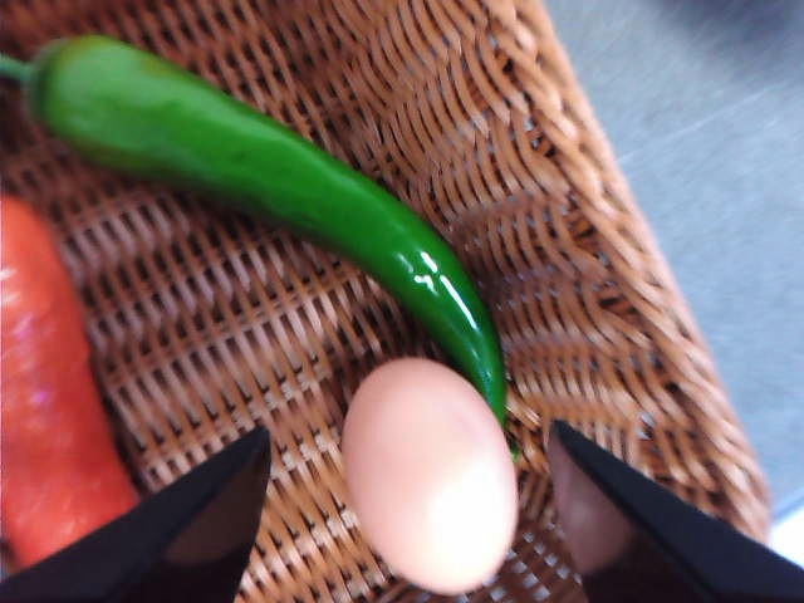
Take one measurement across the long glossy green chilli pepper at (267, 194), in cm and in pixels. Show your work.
True size ≈ 13.6 cm
Edges: (42, 49), (499, 343)
Size in pixels = sqrt((499 - 42)^2 + (343 - 49)^2) = 543 px
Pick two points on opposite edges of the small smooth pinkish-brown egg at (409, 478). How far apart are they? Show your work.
True size ≈ 4.4 cm
Edges: (347, 487), (514, 465)
Size in pixels = sqrt((514 - 347)^2 + (487 - 465)^2) = 168 px
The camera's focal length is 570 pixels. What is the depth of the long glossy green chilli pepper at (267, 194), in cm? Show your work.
Depth = focal length * true size / size in pixels = 570 * 13.6 / 543 = 14.3 cm
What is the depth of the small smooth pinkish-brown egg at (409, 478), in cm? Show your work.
Depth = focal length * true size / size in pixels = 570 * 4.4 / 168 = 14.9 cm
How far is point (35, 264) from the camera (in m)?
0.133
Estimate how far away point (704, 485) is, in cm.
14.5
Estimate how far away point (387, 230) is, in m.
0.149
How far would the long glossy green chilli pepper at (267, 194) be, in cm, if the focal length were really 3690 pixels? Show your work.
Depth = focal length * true size / size in pixels = 3690 * 13.6 / 543 = 92.4 cm
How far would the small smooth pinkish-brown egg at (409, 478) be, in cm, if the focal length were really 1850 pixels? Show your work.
Depth = focal length * true size / size in pixels = 1850 * 4.4 / 168 = 48.5 cm
